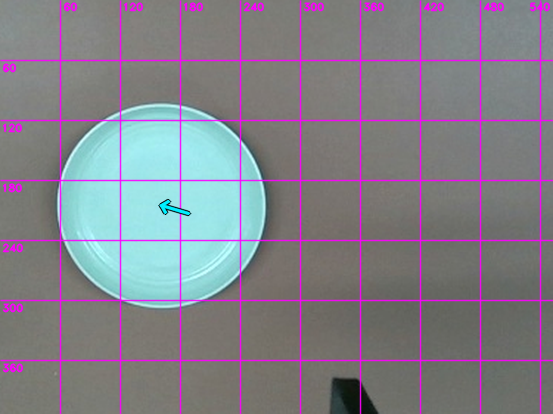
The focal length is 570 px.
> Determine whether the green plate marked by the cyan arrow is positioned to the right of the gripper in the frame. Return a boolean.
false
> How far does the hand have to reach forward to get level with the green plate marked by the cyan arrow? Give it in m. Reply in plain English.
The approach depth from the fingertips to the green plate marked by the cyan arrow is about 0.401 metres.
